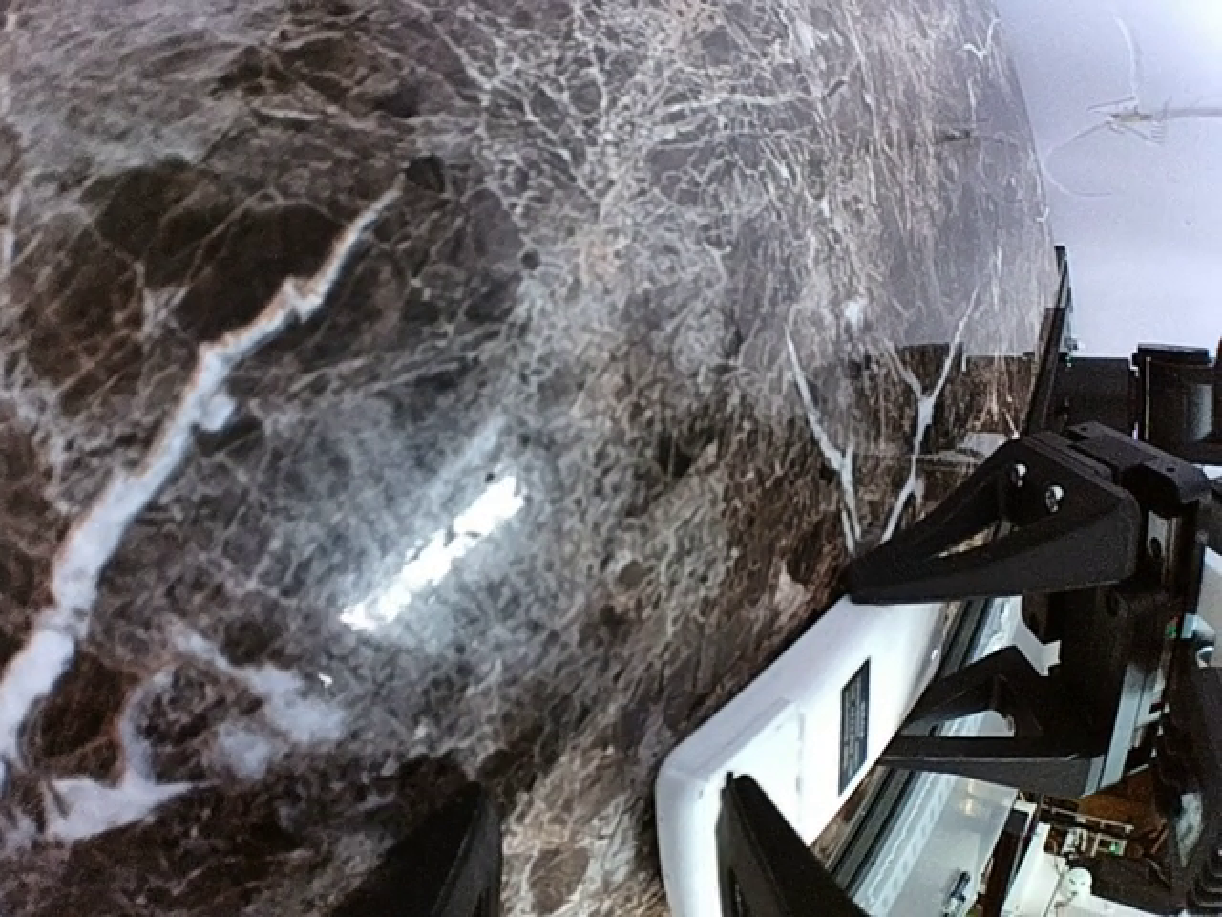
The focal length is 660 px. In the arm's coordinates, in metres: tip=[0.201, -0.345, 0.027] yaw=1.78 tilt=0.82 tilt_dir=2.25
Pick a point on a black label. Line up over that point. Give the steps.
Black label: at (854, 696)
Where the gripper would land: (545, 771)
Gap right in the picture ≈ 0.082 m
Gap up in the picture ≈ -0.010 m (measured in the arm's xy plane; from this camera angle, the point appears above the landing spot)
Picture right, in the arm's axes = (cos(yaw), sin(yaw)) = (cos(1.78), sin(1.78)) = (-0.208, 0.978)
Picture up, in the arm's axes = (-sin(yaw), cos(yaw)) = (-0.978, -0.208)
Move = gap right × picture right + gap up × picture up = 0.082 × (-0.208, 0.978) + (-0.010) × (-0.978, -0.208) = (-0.007, 0.082) m
Goal = tip + move = (0.201, -0.345) + (-0.007, 0.082) = (0.194, -0.263) m
Length of the move = √((-0.007)² + 0.082²) = 0.082 m
Lined up before the move (within 0.02 m)? 0.082 ≥ 0.02, so no
